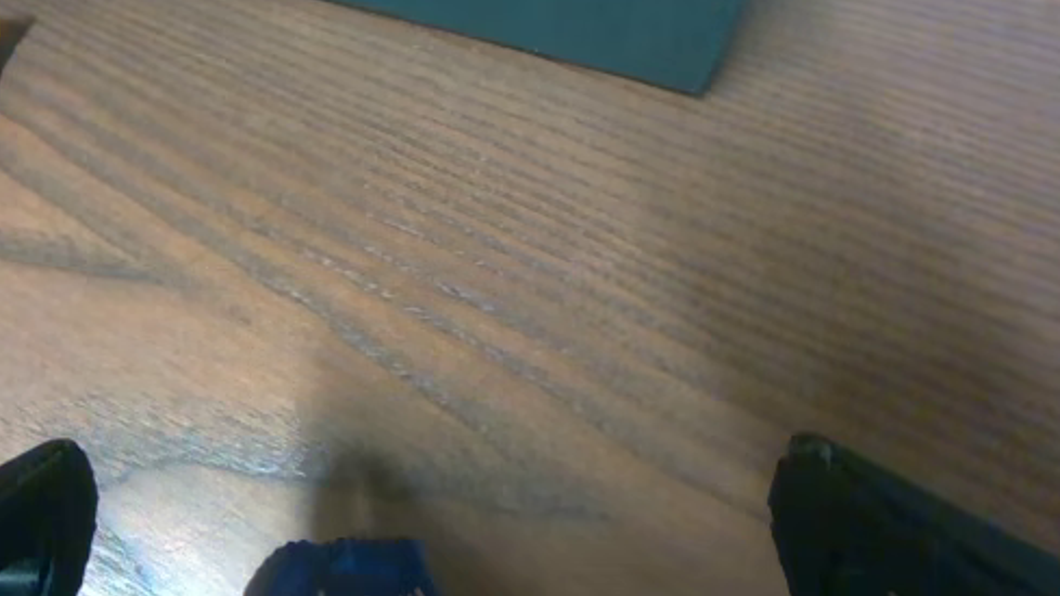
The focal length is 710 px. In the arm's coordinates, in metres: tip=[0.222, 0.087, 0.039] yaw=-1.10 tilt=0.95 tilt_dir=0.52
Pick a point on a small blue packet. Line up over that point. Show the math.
Small blue packet: pixel (350, 581)
Where the gripper would land: (444, 536)
Error right in the picture ≈ -0.016 m
Error up in the picture ≈ -0.009 m
Picture right, in the arm's axes = (cos(yaw), sin(yaw)) = (cos(-1.10), sin(-1.10)) = (0.454, -0.891)
Picture up, in the arm's axes = (-sin(yaw), cos(yaw)) = (0.891, 0.454)
Move = error right × picture right + error up × picture up = -0.016 × (0.454, -0.891) + (-0.009) × (0.891, 0.454) = (-0.015, 0.010) m
Goal = tip + move = (0.222, 0.087) + (-0.015, 0.010) = (0.207, 0.097) m
Distance to move = √((-0.015)² + 0.010²) = 0.018 m
Already lined up (within 0.02 m)? 0.018 < 0.02, so yes
